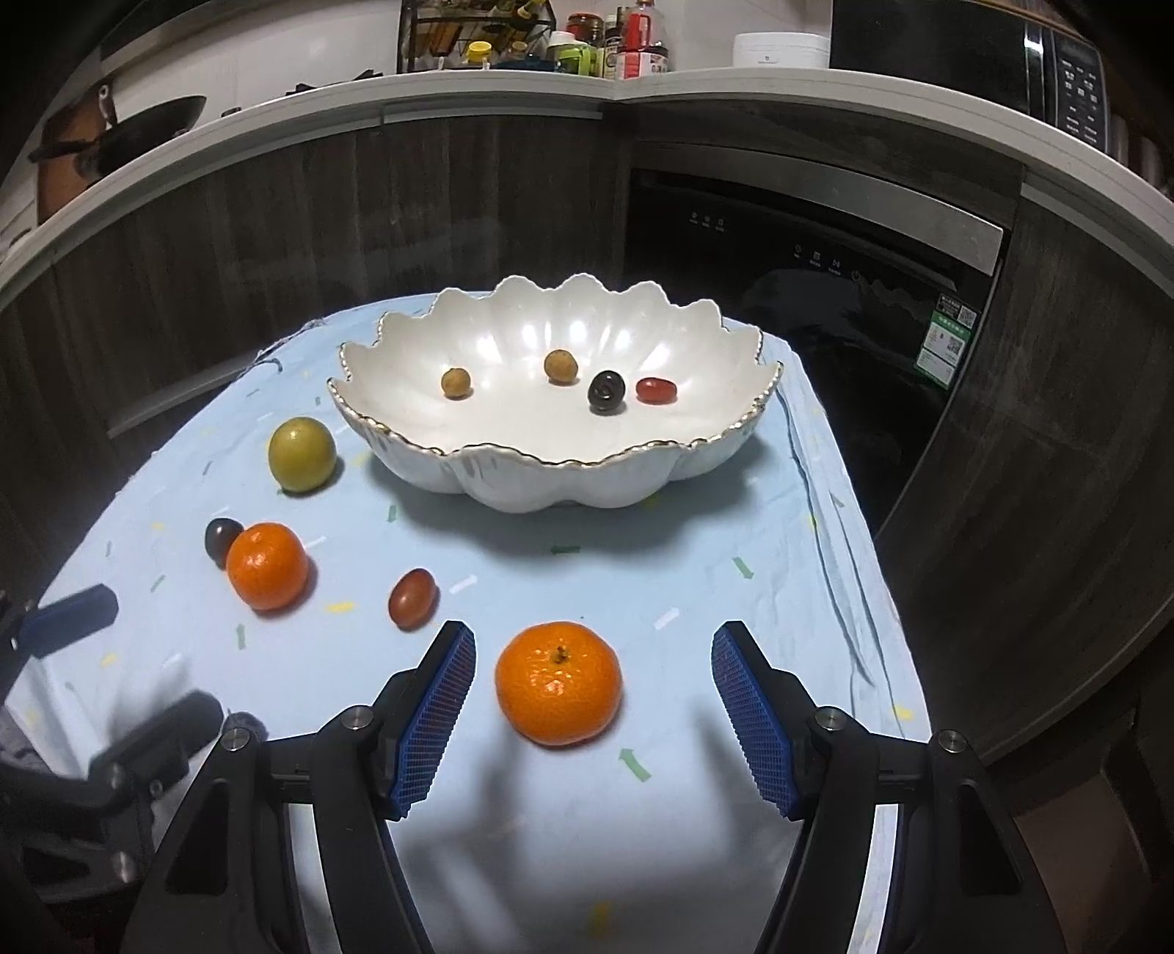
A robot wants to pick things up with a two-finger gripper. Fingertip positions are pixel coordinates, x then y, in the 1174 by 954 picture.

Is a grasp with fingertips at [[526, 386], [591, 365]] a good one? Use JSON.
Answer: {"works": true}

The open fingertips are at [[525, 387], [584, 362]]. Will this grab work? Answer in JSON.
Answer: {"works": true}

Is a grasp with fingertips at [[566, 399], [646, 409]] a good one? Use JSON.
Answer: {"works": true}

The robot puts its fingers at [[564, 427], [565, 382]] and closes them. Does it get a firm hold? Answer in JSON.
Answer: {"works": false, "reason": "misses"}

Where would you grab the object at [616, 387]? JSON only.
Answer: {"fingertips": [[577, 384], [636, 422]]}

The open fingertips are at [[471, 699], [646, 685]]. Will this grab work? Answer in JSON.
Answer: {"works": true}

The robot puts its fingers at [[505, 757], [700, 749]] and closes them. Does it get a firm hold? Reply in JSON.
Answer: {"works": false, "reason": "slips"}

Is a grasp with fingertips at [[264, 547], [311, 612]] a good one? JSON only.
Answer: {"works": true}

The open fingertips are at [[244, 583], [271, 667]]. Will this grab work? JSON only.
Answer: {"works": false, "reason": "slips"}

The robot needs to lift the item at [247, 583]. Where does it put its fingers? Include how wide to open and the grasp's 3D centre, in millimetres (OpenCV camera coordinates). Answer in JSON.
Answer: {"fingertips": [[231, 619], [325, 547]], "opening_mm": 67, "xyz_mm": [-162, 40, 190]}

